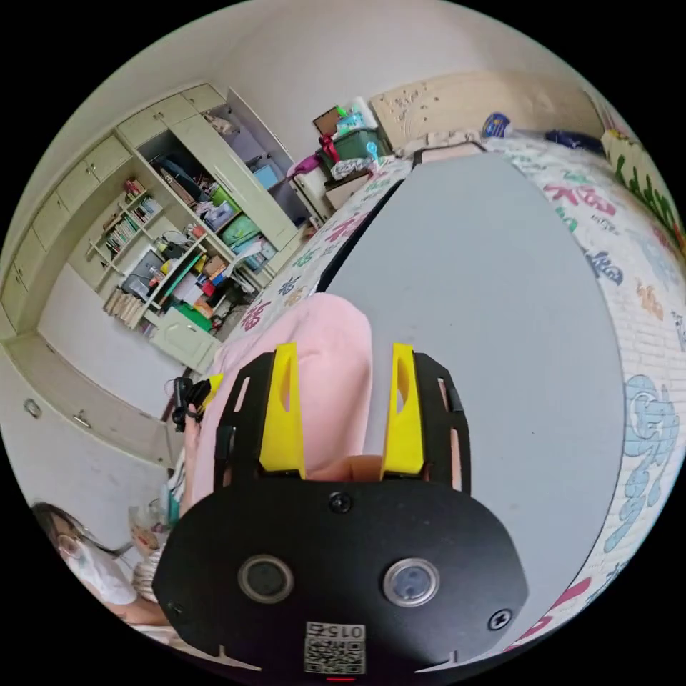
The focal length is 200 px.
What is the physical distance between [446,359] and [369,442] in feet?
0.449

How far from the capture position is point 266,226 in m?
2.725

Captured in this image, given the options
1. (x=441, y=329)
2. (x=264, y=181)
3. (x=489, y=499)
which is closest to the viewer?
(x=489, y=499)

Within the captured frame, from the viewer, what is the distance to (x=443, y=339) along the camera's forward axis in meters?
0.243

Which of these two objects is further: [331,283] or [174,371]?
[174,371]

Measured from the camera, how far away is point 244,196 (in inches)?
92.32

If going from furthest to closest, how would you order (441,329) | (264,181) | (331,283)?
1. (264,181)
2. (331,283)
3. (441,329)

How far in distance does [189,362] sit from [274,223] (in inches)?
98.18

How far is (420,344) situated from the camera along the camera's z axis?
0.854 ft

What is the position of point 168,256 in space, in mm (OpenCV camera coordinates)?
(-2431, -1276, 2052)

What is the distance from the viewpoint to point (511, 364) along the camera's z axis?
175 millimetres

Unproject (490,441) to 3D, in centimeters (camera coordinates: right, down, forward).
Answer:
(15.0, 9.5, 15.4)

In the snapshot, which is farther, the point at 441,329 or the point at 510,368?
the point at 441,329

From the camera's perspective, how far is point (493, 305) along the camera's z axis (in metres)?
0.222

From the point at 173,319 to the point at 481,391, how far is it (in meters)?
3.026

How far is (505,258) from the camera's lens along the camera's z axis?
0.247m

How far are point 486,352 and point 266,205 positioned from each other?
3.598 m

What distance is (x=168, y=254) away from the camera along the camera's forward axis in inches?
80.94

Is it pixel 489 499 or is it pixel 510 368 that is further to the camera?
pixel 510 368

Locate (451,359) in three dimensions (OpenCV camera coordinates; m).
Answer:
(0.135, 0.015, 0.221)

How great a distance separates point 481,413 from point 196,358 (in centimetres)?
306.7

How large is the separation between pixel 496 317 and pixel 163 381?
419.2cm

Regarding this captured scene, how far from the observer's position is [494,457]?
14.4 centimetres
